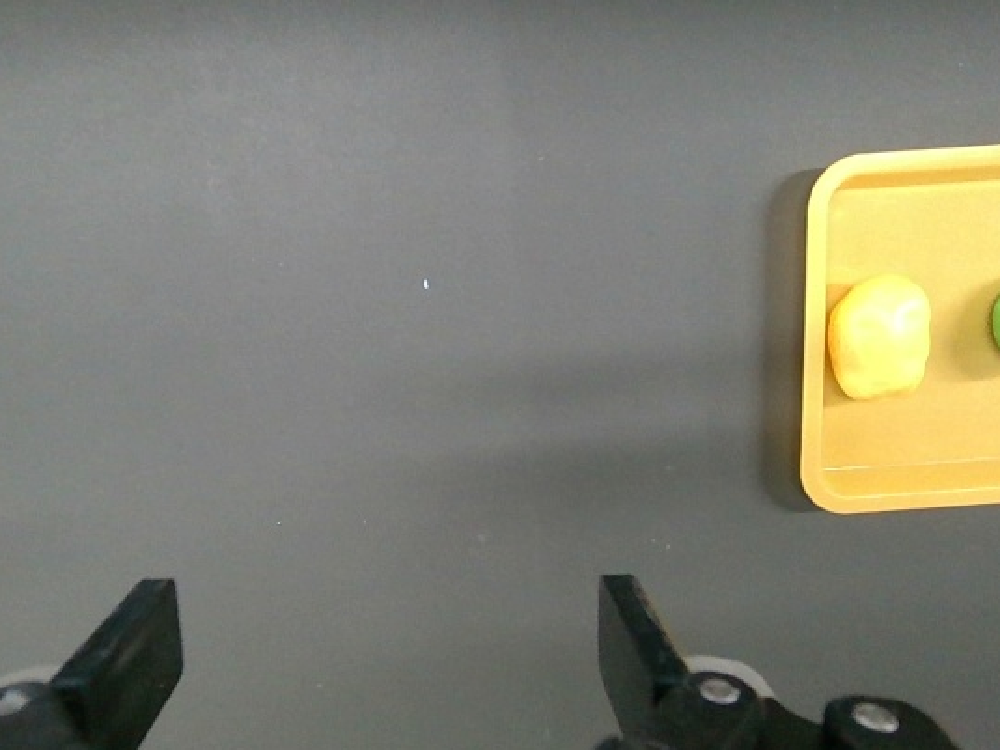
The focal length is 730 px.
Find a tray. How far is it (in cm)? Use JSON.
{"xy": [939, 217], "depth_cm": 52.5}
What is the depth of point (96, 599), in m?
0.580
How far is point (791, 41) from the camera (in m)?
0.507
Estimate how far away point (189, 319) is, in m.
0.539
